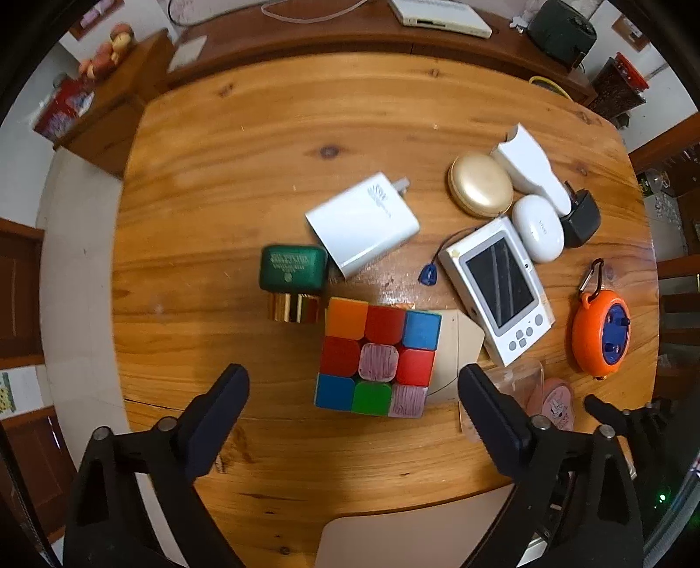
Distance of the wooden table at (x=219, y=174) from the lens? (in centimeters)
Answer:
18.0 cm
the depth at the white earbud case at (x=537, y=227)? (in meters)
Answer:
0.160 m
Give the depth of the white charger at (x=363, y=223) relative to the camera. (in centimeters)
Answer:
15.2 cm
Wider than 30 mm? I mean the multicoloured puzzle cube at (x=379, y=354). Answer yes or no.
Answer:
yes
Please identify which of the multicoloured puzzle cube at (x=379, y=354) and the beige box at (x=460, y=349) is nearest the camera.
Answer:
the multicoloured puzzle cube
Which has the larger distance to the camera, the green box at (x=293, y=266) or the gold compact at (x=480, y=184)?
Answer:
the gold compact
